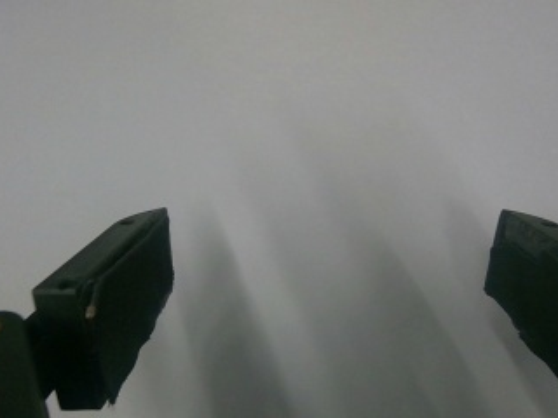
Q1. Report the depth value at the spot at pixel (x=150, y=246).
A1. 8.2 cm

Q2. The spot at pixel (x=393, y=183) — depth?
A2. 14.1 cm

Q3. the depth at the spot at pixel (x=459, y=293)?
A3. 12.1 cm

